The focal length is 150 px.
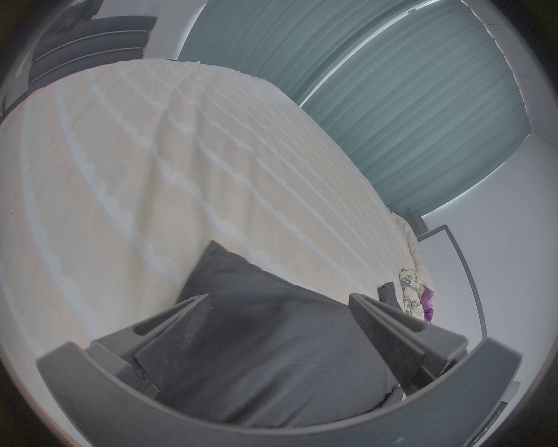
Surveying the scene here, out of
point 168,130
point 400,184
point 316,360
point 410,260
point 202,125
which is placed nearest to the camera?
point 316,360

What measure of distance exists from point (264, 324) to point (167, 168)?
20.0cm

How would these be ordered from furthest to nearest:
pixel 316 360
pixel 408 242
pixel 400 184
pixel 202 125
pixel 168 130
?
pixel 400 184 → pixel 408 242 → pixel 202 125 → pixel 168 130 → pixel 316 360

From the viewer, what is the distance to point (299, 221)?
0.256 m

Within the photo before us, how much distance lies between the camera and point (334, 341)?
0.555 feet

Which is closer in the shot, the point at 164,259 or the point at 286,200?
the point at 164,259

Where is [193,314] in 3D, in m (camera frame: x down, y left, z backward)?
(0.052, 0.048, -0.071)

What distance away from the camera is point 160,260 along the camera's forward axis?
0.108m

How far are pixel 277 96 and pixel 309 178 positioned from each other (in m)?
0.684

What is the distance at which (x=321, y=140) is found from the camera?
2.308 ft

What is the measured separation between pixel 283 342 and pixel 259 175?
0.236 m

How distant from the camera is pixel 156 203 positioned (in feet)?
0.409

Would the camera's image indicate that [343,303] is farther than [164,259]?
Yes

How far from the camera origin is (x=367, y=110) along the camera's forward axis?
982mm

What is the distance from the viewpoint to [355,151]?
1253 mm

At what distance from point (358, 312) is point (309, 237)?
0.182m

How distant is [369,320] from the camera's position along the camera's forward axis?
6.3 centimetres

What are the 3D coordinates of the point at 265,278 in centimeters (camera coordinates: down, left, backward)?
(5.8, 1.4, -15.2)

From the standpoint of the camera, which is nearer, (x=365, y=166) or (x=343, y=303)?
(x=343, y=303)

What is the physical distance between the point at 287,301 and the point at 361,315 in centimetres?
10.1

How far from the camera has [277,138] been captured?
366mm

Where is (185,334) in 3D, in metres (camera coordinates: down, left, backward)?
(0.059, 0.050, -0.061)
